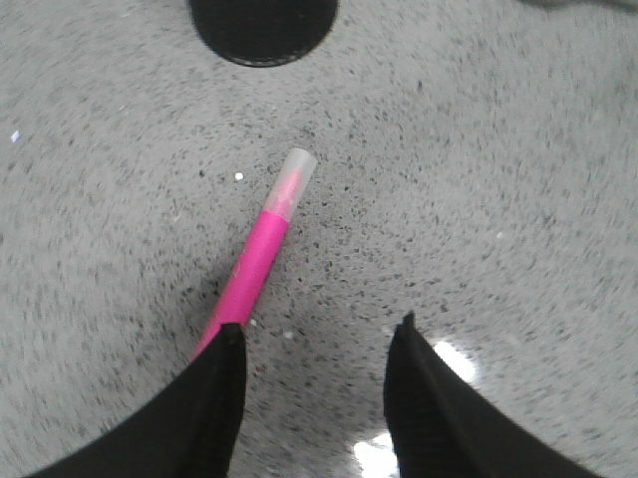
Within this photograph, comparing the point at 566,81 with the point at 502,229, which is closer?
the point at 502,229

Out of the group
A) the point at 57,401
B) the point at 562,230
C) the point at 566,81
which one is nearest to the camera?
the point at 57,401

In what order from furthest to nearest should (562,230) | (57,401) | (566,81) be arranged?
(566,81), (562,230), (57,401)

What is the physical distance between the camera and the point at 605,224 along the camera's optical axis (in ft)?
0.810

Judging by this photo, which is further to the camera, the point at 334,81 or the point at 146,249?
the point at 334,81

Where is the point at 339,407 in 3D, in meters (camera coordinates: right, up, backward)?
(0.009, -0.086, -0.225)

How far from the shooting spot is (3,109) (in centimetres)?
26.0

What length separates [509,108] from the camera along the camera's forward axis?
0.262 meters

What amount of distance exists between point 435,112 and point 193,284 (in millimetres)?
152

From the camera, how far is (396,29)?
27.4 centimetres

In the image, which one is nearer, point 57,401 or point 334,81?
point 57,401

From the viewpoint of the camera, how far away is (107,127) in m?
0.258

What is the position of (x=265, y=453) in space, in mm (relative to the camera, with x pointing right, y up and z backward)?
(-24, -104, -220)

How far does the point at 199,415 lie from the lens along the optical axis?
0.074 metres

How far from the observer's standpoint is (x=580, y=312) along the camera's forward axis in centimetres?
23.6

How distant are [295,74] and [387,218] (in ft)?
0.305

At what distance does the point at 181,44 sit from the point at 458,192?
0.168 meters

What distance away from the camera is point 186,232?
0.245 metres

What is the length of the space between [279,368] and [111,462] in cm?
17.2

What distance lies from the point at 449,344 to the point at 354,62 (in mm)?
154

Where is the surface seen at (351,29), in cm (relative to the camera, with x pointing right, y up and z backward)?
(1.7, 10.5, -27.3)

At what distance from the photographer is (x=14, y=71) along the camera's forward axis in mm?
266
